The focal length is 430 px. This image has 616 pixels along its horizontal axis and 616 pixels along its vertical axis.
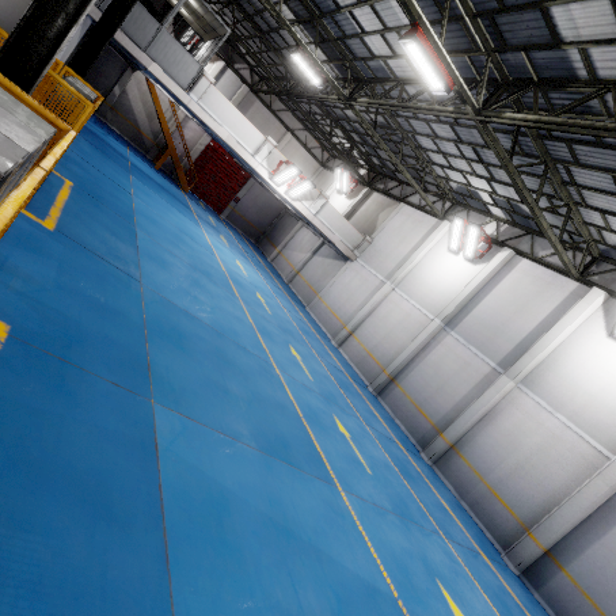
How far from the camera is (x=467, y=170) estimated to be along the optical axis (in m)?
17.8

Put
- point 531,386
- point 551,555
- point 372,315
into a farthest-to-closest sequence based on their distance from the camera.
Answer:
point 372,315 → point 531,386 → point 551,555

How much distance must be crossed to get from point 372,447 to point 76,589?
31.7ft

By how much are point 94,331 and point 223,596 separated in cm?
385

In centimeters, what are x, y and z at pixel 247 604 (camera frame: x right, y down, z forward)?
(-58, 284, 407)

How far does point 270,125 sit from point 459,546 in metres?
29.0

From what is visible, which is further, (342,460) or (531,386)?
(531,386)

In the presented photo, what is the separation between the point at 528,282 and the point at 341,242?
10009mm

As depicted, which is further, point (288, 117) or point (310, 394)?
point (288, 117)

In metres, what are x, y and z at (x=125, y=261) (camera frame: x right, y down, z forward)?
(-4.02, -1.02, 9.31)

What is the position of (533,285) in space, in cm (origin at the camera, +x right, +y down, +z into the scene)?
(825, -81, 1654)

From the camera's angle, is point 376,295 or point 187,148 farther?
point 187,148

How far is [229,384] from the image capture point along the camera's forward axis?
8.06 metres

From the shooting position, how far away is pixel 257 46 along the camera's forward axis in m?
24.4

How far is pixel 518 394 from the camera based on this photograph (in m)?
14.8

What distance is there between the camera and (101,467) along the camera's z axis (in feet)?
13.3

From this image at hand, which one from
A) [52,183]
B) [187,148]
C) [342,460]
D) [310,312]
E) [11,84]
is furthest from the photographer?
[187,148]

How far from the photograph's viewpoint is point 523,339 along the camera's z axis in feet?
51.5

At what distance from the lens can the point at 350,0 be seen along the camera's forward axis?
13.5 m

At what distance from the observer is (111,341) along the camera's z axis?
6.13m

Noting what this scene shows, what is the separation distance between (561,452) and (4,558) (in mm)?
14146

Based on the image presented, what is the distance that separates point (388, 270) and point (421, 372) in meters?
6.47

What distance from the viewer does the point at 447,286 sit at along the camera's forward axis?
1926 centimetres
